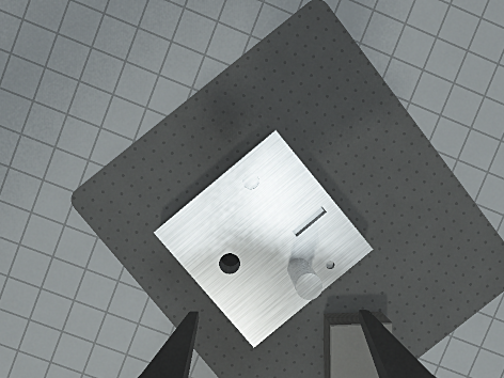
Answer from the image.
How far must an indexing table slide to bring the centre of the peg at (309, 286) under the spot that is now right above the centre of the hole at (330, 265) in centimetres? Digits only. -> 2.4
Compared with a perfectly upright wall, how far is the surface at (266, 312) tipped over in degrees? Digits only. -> 90
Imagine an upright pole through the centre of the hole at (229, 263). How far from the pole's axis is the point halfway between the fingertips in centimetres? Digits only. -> 2.6
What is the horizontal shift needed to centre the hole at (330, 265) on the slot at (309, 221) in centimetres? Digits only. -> 3.7
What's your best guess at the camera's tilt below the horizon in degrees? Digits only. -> 86
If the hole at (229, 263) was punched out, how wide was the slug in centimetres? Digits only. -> 1.6
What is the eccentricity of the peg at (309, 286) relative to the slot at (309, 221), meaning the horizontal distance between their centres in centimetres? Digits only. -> 3.7
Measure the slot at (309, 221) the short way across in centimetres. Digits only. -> 0.6
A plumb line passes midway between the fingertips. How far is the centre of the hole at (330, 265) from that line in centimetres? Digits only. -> 5.1
